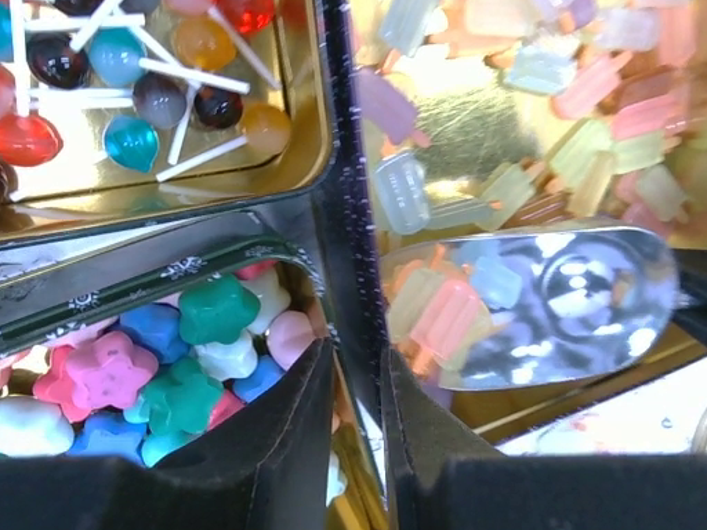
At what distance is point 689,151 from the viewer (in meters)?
0.233

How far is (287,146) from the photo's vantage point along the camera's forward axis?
0.558 ft

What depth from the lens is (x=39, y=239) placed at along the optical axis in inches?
4.66

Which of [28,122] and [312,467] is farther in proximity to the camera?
[28,122]

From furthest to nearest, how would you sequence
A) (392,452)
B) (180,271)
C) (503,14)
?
(503,14)
(180,271)
(392,452)

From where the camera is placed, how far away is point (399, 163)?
7.16 inches

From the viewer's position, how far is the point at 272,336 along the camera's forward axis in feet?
0.587

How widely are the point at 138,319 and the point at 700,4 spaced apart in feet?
0.793

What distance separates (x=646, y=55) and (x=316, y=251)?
0.154 metres

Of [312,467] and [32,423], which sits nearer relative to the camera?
[312,467]

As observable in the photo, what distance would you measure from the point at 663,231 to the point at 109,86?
0.748 ft

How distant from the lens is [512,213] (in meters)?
0.214

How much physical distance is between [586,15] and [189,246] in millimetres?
157

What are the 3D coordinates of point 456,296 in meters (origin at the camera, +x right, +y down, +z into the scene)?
(0.034, 0.010, 0.176)

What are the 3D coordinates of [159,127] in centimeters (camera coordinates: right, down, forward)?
(-5.4, -3.8, 15.6)

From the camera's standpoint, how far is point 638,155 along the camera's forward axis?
22.6 centimetres

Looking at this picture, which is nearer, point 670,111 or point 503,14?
point 503,14

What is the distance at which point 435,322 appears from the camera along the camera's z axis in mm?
176

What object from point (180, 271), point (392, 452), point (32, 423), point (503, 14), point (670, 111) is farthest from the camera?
point (670, 111)

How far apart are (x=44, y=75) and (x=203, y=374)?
0.296 feet

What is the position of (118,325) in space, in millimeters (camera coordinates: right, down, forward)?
(-70, 18, 163)

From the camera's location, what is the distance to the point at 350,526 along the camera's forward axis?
0.769ft

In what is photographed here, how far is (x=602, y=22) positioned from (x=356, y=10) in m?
0.096
